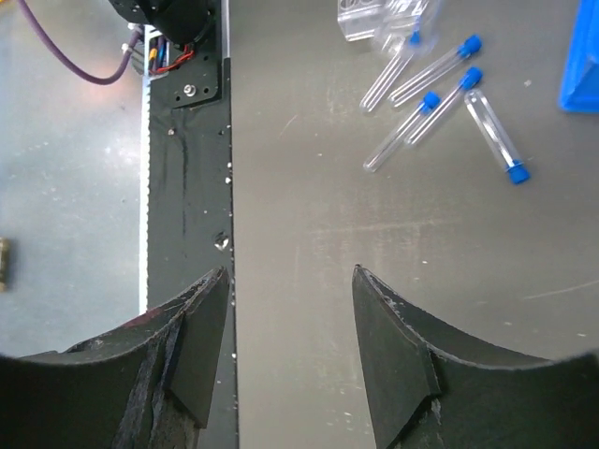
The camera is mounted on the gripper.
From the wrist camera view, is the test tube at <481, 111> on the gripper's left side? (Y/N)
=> N.
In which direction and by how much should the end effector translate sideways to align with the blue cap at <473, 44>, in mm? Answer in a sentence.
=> The side offset from the fingertips to the blue cap at <473, 44> works out to 152 mm right.
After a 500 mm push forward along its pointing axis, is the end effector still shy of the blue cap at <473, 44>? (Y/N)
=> N.
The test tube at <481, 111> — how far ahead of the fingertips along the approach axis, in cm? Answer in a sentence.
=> Only counting the approach direction, the test tube at <481, 111> is forward of the fingertip plane by 19.3 cm.
